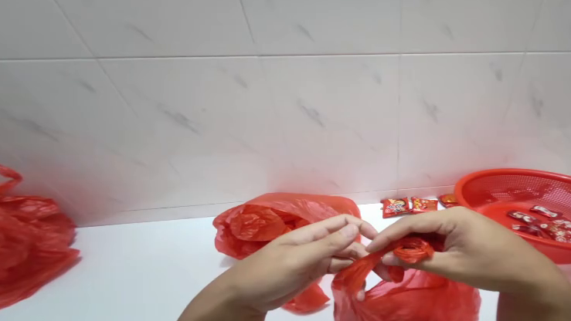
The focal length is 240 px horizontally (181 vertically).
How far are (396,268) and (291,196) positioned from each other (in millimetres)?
373

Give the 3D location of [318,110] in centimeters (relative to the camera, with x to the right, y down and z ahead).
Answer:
(6.9, -13.4, 53.1)

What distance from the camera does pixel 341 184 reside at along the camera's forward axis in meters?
0.62

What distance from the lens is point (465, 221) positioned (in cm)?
14.2

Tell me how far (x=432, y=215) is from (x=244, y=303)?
0.16 meters

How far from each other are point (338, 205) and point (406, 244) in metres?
0.34

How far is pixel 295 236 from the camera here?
0.694 ft

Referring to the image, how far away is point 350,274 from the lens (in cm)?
19.3

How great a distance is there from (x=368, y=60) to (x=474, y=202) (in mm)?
513

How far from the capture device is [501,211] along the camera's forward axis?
0.46 metres

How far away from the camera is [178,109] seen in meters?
0.59

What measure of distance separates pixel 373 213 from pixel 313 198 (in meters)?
0.19

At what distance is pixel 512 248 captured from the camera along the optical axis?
120 mm

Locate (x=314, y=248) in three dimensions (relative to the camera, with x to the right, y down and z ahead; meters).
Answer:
(0.020, 0.089, 0.184)

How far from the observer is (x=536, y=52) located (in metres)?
0.38

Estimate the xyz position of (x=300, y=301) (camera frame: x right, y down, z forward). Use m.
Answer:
(0.017, 0.288, 0.361)

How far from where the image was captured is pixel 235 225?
0.46 meters

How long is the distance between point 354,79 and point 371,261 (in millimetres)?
436
